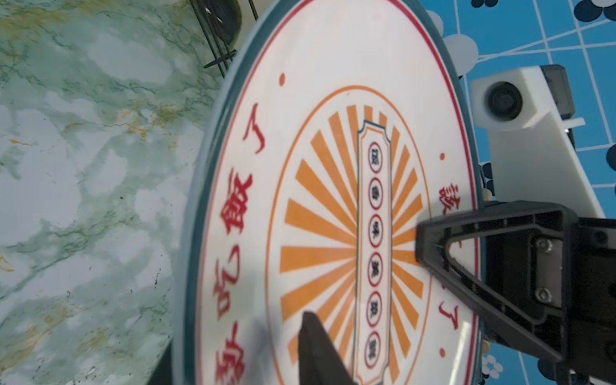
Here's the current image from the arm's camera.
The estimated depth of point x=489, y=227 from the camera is 19.7 centimeters.
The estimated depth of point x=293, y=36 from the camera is 9.6 centimeters.
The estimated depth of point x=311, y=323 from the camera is 9.6 centimeters.
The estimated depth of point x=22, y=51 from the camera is 22.0 centimeters.
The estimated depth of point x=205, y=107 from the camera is 38.5 centimeters.
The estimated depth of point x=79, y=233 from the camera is 25.6 centimeters.
